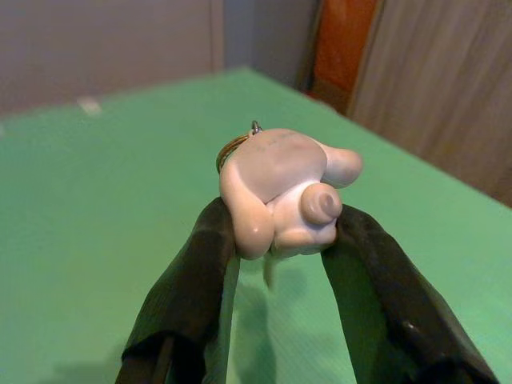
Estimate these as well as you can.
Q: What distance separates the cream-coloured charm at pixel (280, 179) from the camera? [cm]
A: 8.6
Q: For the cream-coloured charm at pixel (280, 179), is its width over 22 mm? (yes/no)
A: Yes
